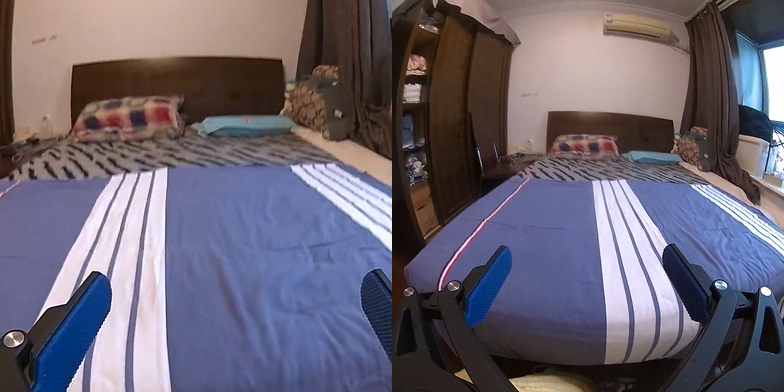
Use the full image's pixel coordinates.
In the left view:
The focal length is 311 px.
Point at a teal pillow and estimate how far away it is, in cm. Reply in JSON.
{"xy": [247, 125], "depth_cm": 173.2}
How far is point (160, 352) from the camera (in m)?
0.329
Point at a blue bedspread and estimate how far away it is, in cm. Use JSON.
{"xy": [274, 251], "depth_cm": 57.2}
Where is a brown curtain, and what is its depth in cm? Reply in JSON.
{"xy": [350, 9], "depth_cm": 138.8}
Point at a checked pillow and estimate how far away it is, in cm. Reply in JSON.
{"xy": [131, 117], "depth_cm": 164.5}
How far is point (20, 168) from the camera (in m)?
1.134
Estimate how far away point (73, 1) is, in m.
1.704
